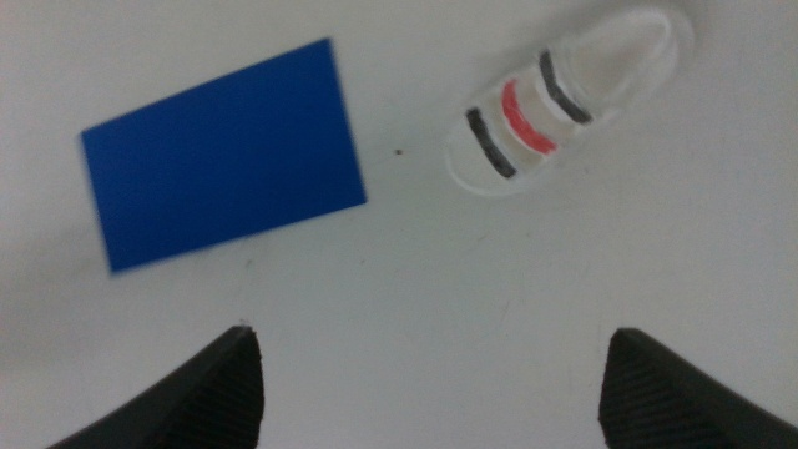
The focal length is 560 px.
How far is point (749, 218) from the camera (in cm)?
26.7
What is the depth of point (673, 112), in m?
0.274
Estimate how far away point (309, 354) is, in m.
0.346
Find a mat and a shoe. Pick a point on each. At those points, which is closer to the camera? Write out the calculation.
Mat: pixel (225, 152), depth ≈ 35.7 cm
Shoe: pixel (562, 101), depth ≈ 24.6 cm
Comparison: 24.6 < 35.7
Answer: shoe
